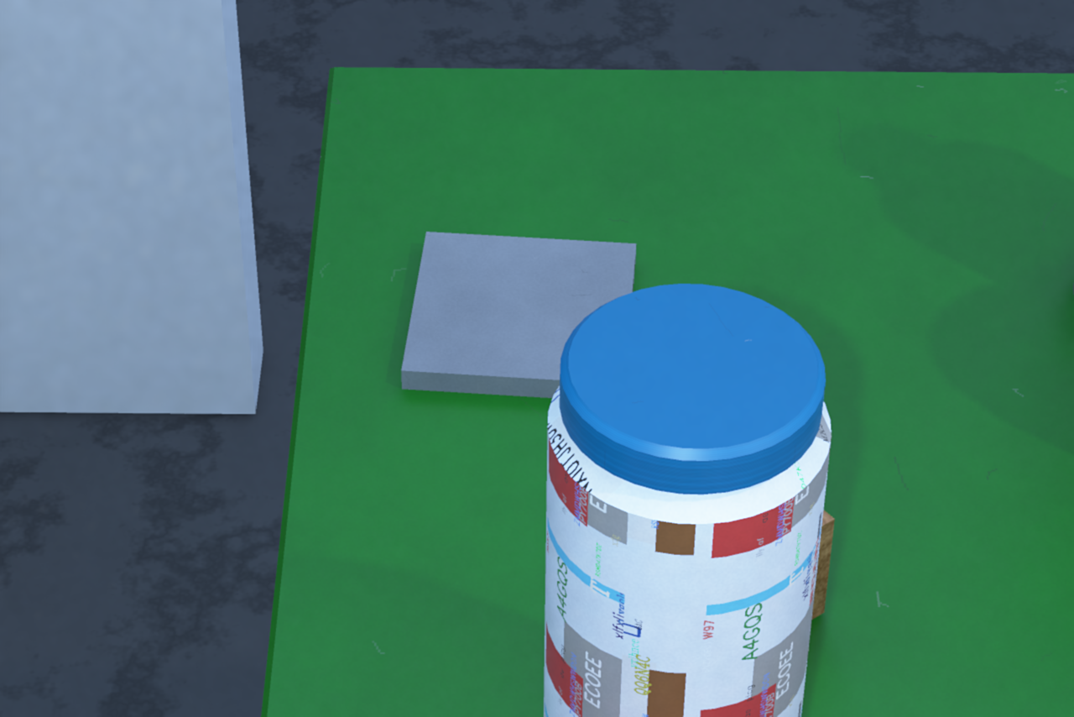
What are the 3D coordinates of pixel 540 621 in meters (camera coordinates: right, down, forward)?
(0.001, 0.078, 0.802)

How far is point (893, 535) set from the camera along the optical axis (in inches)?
32.71

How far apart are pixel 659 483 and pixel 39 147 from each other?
136.9cm

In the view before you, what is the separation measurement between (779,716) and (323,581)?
6.60 inches

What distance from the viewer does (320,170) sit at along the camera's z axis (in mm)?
969

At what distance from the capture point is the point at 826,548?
2.576 ft

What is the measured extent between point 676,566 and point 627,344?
56mm

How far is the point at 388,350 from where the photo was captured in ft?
2.93

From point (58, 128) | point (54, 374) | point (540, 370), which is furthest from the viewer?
point (54, 374)

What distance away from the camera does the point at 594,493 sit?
2.141 feet

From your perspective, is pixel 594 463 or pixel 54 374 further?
pixel 54 374

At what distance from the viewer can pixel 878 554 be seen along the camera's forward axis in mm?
824

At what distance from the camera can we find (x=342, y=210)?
0.95m

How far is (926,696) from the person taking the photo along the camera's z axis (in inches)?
30.77

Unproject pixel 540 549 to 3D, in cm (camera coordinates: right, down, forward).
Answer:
(0.1, 5.8, 82.5)

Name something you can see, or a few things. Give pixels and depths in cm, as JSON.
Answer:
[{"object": "jar", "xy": [683, 508], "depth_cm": 64.6}]

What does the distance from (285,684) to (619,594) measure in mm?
152
